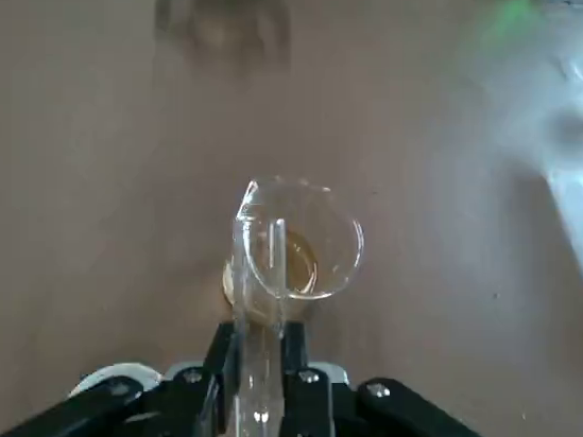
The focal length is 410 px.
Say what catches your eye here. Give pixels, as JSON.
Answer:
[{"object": "thin glass test tube", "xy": [257, 301]}]

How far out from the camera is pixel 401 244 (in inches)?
14.81

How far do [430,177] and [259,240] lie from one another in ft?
1.036

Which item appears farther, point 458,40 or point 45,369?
point 458,40

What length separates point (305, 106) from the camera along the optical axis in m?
0.411

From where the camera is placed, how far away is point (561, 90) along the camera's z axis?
54.6 centimetres

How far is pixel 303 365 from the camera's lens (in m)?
0.118

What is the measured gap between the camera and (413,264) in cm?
37.1

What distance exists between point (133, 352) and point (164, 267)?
0.063 m

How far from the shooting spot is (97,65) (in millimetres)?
363

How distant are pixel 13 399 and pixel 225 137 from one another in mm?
247

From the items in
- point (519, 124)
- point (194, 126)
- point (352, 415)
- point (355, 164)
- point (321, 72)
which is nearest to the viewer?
point (352, 415)

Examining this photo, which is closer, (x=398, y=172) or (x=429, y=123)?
(x=398, y=172)

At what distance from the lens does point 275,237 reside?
0.149 metres

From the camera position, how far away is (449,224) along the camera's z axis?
15.77 inches

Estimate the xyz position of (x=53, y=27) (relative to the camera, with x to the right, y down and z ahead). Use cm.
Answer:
(-21.7, -17.5, 36.6)

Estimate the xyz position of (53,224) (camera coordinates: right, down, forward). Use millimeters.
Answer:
(-175, 4, 298)

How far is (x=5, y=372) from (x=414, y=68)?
0.481 m
